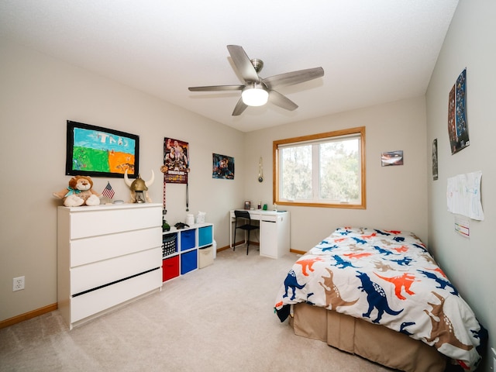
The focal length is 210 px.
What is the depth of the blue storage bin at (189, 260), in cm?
310.7
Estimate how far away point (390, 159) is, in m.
3.197
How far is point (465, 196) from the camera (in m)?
1.395
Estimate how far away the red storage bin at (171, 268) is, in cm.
282.8
